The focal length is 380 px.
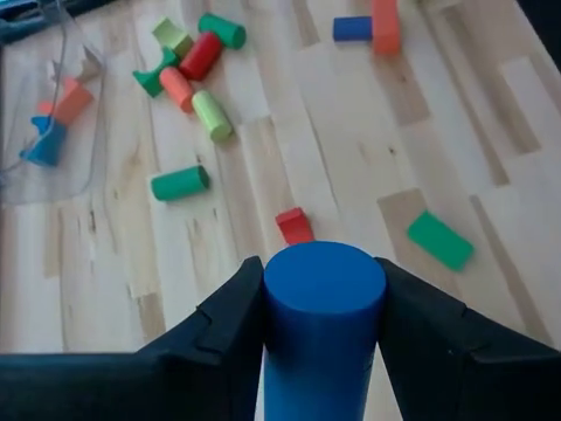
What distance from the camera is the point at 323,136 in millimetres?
446

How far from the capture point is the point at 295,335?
8.5cm

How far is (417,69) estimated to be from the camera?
17.51 inches

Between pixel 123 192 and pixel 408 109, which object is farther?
pixel 123 192

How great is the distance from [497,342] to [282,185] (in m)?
0.382

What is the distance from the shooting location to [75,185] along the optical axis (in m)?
0.504

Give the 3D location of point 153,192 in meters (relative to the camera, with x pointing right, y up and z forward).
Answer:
(-0.148, 0.021, 0.442)

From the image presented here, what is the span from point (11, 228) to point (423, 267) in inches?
20.65

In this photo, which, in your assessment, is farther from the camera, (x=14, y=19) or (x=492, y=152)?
(x=14, y=19)

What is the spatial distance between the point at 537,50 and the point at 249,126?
337mm

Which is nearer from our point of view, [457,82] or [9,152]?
[457,82]

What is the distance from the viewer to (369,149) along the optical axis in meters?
0.428

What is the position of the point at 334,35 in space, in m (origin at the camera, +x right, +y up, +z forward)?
(0.067, 0.217, 0.470)

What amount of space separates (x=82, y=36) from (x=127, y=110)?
0.147 m

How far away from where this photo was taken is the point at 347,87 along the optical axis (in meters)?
0.458

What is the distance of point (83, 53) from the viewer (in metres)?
0.530

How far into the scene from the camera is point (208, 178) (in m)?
0.462
